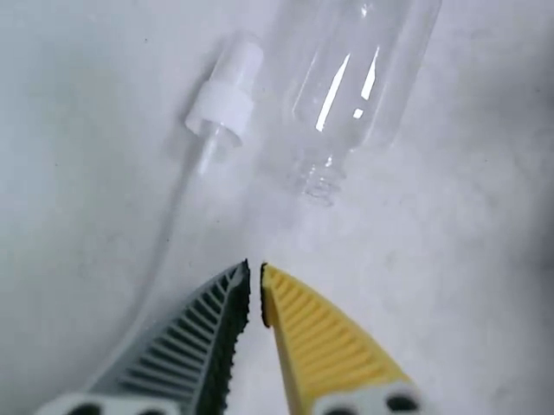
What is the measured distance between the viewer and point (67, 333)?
152 mm

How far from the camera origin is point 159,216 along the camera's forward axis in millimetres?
161

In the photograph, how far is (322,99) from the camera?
0.169 meters

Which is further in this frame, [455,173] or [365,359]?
[455,173]

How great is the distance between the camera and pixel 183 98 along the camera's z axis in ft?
0.565

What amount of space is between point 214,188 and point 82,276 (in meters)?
0.063

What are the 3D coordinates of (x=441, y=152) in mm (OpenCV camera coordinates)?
(67, -23, 161)

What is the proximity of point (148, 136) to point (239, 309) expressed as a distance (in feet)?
0.306

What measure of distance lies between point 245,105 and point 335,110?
39 millimetres

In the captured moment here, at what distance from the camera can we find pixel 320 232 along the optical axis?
6.17 inches

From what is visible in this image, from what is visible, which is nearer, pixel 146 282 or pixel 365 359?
pixel 365 359

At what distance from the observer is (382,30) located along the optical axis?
0.175 m

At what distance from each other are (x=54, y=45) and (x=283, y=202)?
130 millimetres

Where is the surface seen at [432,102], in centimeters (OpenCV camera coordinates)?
(6.5, -4.5, 16.6)

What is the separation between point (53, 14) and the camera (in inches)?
7.25

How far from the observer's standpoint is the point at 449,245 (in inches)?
6.02

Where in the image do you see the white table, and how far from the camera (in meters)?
(79, 217), 0.162 meters
